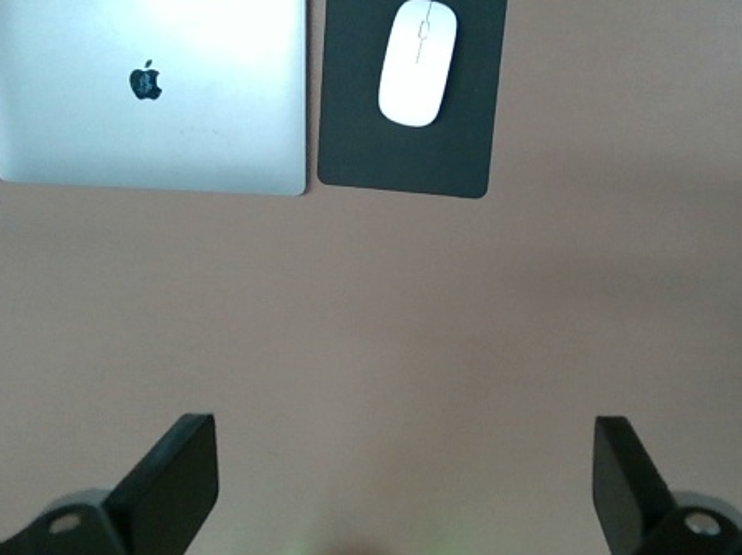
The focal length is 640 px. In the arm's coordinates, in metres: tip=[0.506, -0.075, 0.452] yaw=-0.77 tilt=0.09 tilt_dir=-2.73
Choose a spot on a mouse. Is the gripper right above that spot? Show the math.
Mouse: at (420, 60)
Where the gripper would land: (449, 192)
Gap right in the picture ≈ -0.024 m
Gap up in the picture ≈ 0.123 m
Picture right, in the arm's axes = (cos(yaw), sin(yaw)) = (cos(-0.77), sin(-0.77)) = (0.718, -0.696)
Picture up, in the arm's axes = (-sin(yaw), cos(yaw)) = (0.696, 0.718)
Move = gap right · picture right + gap up · picture up = -0.024 · (0.718, -0.696) + 0.123 · (0.696, 0.718) = (0.068, 0.105) m
Target = tip + move = (0.506, -0.075) + (0.068, 0.105) = (0.574, 0.030) m
Length of the move = √(0.068² + 0.105²) = 0.125 m
Lined up (within 0.02 m)? 0.125 ≥ 0.02, so no
